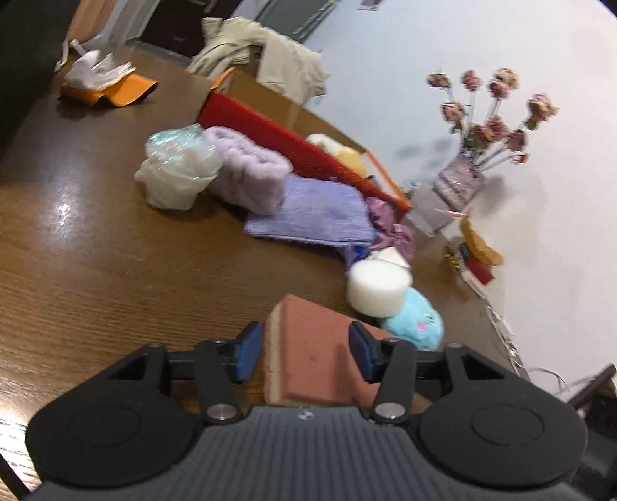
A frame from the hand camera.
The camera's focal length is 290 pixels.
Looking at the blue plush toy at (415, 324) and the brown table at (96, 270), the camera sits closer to the brown table.
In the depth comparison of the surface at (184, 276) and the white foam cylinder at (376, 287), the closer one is the surface at (184, 276).
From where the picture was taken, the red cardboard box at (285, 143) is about 32 centimetres away.
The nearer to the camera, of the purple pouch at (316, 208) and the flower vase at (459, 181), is the purple pouch.
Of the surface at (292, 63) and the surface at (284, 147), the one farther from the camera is the surface at (292, 63).
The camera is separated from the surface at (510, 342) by 60 centimetres.
